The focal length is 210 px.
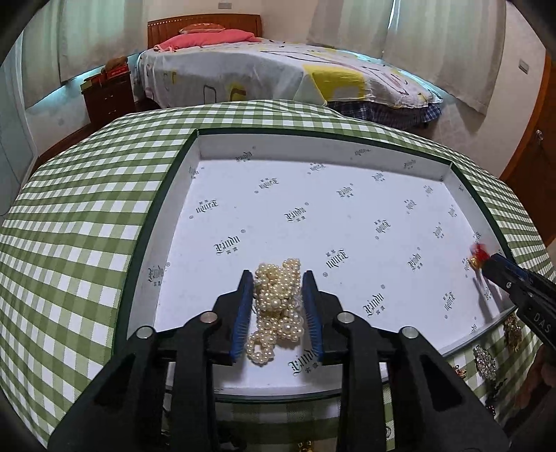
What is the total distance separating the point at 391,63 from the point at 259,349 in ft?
6.157

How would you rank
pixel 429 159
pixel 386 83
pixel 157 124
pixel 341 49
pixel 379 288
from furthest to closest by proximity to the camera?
pixel 341 49
pixel 386 83
pixel 157 124
pixel 429 159
pixel 379 288

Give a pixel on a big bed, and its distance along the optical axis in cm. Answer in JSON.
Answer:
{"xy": [278, 72], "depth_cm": 38.9}

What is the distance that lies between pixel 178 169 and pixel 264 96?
0.395 m

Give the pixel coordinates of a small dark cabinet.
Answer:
(109,93)

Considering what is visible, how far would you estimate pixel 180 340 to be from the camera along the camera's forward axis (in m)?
0.062

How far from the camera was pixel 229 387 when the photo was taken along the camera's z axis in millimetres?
87

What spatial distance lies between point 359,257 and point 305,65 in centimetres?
41.5

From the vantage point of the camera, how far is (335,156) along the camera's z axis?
0.218 metres

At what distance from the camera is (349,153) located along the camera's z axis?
215 mm

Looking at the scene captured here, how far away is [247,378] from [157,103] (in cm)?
160.3

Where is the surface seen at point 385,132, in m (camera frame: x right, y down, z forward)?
(0.168, -0.145, 0.284)

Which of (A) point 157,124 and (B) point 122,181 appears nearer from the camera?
(B) point 122,181

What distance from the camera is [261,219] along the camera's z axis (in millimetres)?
164

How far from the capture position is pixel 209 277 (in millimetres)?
129

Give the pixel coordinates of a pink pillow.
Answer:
(208, 36)

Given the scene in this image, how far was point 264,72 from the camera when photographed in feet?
1.353

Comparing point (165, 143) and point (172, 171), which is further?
point (165, 143)

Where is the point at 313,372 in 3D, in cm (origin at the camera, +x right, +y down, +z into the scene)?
(1.9, 8.2, 9.6)

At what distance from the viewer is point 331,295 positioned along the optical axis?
0.309 ft
